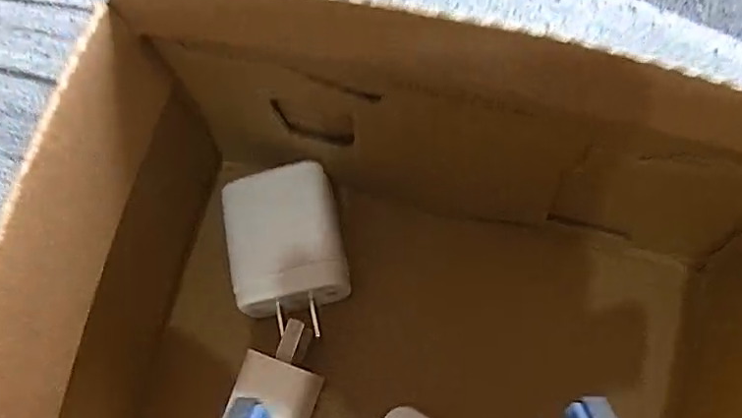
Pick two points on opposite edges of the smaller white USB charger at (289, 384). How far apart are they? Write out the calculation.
Real span ~ 2.9 cm
Edge pixels: (241, 366), (319, 395)
Span in pixels = sqrt((319 - 241)**2 + (395 - 366)**2) = 83 px
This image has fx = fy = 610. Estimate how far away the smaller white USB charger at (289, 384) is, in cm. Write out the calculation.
Depth = focal length * real span / span in pixels = 610 * 2.9 / 83 = 21.3 cm
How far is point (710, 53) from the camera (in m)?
0.272
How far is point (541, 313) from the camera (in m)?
0.232
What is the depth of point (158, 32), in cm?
16.4
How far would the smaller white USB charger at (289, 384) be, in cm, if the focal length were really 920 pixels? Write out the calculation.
Depth = focal length * real span / span in pixels = 920 * 2.9 / 83 = 32.1 cm
